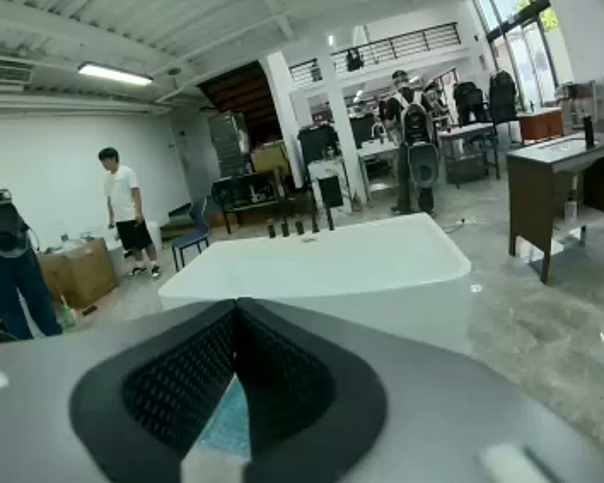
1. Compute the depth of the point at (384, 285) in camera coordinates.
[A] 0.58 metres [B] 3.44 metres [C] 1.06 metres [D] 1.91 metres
C
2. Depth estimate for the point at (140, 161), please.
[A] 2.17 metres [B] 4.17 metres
B
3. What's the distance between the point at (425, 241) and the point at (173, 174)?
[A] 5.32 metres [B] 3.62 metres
A
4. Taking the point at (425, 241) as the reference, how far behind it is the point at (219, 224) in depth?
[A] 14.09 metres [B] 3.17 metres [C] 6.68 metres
B
